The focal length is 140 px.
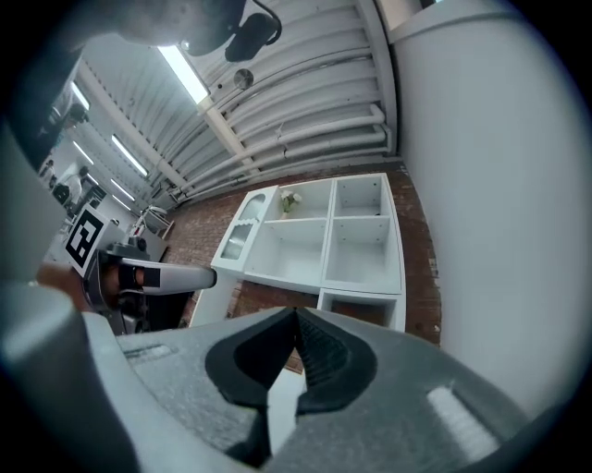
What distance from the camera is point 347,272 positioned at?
76.6 cm

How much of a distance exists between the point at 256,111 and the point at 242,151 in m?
0.657

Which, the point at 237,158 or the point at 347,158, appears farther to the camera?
the point at 237,158

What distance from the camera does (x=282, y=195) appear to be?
1.008 metres

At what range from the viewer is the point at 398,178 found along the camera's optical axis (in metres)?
1.107

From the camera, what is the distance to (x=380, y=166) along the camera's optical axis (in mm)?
1283

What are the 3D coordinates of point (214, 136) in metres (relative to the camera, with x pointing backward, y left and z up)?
(-1.802, 1.344, 1.614)

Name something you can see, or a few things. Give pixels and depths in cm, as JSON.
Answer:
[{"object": "white cubby shelf", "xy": [296, 242], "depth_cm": 100.9}]

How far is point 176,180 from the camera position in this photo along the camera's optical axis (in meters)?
2.649

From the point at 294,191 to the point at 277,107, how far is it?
1324 millimetres

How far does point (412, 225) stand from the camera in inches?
32.83

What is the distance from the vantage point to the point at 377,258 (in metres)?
0.739

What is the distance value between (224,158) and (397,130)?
8.713ft

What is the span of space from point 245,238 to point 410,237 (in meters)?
1.097

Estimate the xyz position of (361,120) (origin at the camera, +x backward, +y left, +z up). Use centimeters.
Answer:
(-97.7, -57.9, 102.8)

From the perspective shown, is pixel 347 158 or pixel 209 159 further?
pixel 209 159

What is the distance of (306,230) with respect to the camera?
2.753 feet

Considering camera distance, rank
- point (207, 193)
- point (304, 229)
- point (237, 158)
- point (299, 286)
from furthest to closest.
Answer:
point (207, 193), point (237, 158), point (304, 229), point (299, 286)
